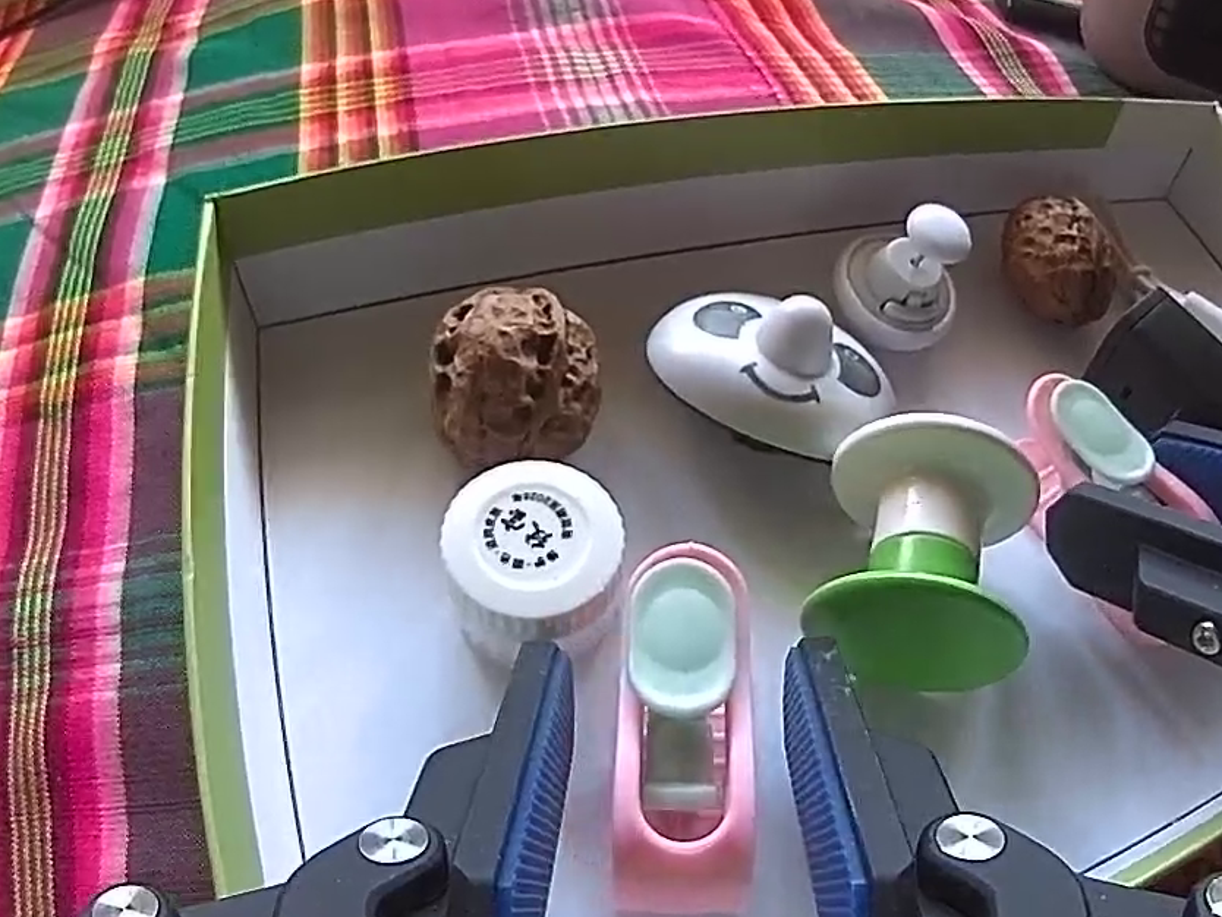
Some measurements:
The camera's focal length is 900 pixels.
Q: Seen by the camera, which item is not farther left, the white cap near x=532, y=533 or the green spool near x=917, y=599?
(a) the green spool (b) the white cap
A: (a) the green spool
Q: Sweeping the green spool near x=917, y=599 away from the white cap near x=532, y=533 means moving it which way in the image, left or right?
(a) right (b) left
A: (a) right
